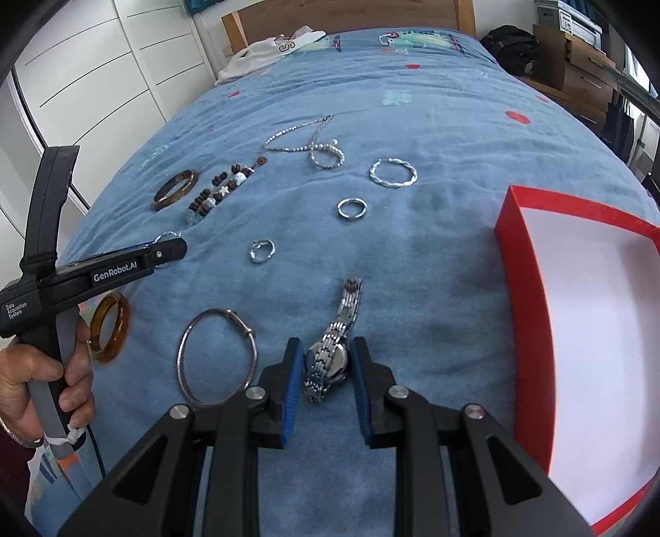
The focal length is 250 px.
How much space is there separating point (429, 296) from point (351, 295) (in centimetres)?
4.3

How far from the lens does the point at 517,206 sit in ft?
0.351

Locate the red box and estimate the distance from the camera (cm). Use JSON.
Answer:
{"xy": [524, 269], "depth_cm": 10.1}

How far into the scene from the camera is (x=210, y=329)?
0.518ft

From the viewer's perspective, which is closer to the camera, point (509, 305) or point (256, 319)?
point (509, 305)

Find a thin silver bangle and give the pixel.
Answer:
(180, 364)

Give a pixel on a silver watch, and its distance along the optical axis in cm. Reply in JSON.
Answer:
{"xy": [330, 357], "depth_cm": 11.3}

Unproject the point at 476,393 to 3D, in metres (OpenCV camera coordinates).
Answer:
(0.072, 0.055, 0.097)

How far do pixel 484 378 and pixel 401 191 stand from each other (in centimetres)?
14.2

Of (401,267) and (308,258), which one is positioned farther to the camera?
(308,258)

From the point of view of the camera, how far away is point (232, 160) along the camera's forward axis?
0.277 m

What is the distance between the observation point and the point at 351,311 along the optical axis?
132mm

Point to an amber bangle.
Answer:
(123,326)

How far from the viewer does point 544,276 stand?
11.8 cm

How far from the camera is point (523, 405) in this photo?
8.0 cm

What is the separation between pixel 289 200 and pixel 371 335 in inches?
5.21

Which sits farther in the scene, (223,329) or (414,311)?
(223,329)

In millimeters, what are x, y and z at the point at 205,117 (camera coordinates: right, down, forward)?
(-312, -414, 501)

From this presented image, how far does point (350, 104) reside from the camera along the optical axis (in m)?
0.316

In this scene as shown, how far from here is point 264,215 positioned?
7.89 inches

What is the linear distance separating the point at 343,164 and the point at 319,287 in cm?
13.0
